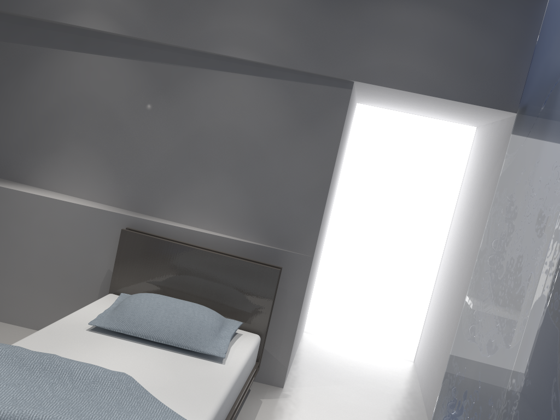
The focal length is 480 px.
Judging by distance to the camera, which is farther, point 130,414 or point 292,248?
point 292,248

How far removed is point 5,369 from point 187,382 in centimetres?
73

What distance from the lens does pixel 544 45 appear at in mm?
2542

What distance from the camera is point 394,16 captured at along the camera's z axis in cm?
280

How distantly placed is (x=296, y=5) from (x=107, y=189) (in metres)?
1.69

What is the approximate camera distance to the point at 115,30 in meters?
3.04

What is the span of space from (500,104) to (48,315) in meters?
3.11

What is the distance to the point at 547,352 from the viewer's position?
5.36 ft

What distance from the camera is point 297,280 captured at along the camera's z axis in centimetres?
308

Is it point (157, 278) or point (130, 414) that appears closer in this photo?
point (130, 414)

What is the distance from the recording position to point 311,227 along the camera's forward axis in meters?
3.04

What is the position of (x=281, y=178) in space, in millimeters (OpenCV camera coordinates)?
(12, -200, 3038)

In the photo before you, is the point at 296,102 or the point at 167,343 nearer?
the point at 167,343

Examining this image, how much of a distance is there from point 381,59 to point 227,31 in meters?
0.94

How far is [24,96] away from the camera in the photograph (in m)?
3.29

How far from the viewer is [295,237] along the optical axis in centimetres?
306

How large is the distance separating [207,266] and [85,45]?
5.45ft

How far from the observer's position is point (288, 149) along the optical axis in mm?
3013

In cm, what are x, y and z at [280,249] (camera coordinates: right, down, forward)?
(1, 25, 308)

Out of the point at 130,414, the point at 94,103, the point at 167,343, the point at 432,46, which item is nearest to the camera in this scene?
the point at 130,414

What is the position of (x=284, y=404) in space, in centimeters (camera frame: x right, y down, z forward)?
(3, 120, 298)

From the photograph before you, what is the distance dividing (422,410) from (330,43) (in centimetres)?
247

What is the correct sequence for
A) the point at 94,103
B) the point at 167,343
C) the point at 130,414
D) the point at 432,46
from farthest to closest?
the point at 94,103
the point at 432,46
the point at 167,343
the point at 130,414
